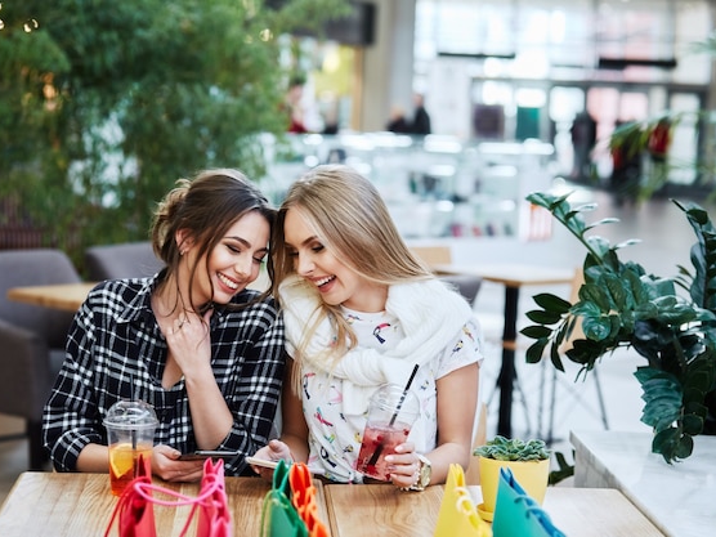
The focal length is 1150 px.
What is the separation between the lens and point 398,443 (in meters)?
2.14

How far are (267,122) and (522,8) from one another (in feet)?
45.8

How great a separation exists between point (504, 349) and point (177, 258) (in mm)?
3560

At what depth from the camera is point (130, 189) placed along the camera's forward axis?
6866 mm

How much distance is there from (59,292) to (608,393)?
3.70m

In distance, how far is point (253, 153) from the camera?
23.8 feet

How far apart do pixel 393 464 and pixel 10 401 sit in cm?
318

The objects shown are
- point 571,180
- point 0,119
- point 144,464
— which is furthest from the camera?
point 571,180

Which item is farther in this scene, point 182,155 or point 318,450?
point 182,155

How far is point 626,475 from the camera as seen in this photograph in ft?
7.80

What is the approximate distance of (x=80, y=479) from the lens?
2.23 m

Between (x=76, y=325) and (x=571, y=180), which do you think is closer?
(x=76, y=325)

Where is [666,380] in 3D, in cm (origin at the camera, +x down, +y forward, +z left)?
(24, 251, -67)

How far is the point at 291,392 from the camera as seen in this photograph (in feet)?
8.55

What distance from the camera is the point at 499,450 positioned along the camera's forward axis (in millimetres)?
2060

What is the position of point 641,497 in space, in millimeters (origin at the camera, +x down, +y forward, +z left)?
(444, 2223, -550)

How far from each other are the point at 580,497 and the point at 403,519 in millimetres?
392

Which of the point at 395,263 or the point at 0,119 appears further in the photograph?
the point at 0,119

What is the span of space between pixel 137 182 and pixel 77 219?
42cm

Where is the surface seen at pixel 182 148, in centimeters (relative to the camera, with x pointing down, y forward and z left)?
(-71, 682, 105)

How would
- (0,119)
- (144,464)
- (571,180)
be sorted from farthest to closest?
1. (571,180)
2. (0,119)
3. (144,464)

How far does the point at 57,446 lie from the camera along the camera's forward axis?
7.96 ft

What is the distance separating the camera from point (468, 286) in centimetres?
469
